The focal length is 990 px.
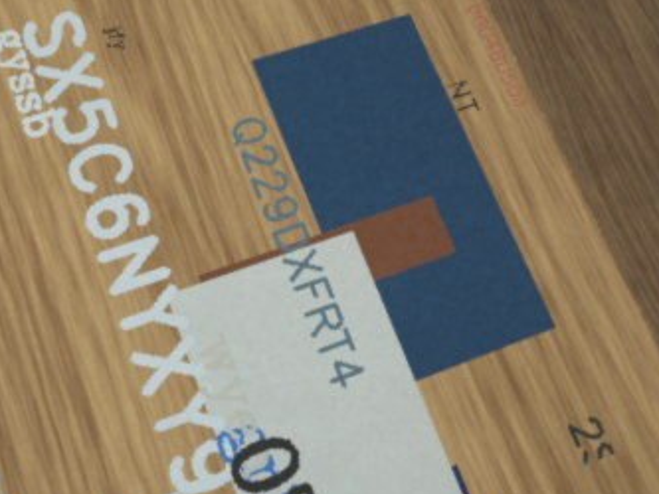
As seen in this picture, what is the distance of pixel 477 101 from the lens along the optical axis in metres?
0.41

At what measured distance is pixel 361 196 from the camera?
0.39 m

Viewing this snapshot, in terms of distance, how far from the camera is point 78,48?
392mm

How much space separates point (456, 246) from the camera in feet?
1.27

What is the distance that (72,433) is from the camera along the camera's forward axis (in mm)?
349

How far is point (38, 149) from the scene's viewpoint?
378mm

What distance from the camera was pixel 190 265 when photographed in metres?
0.37
